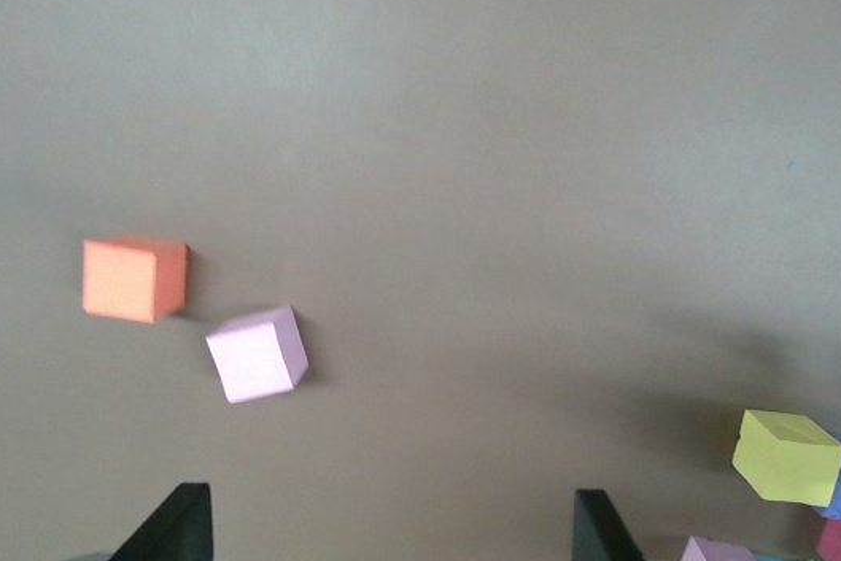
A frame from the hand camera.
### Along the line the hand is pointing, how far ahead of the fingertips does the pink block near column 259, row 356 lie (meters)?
0.354 m.

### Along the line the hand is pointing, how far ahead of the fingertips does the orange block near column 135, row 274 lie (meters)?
0.350 m.

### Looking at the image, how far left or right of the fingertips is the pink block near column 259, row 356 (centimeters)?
Best guess: 13.6 cm to the left.

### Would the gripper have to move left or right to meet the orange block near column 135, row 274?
Hmm, left.

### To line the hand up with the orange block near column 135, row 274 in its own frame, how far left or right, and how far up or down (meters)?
The gripper should go 0.237 m to the left and 0.043 m up.

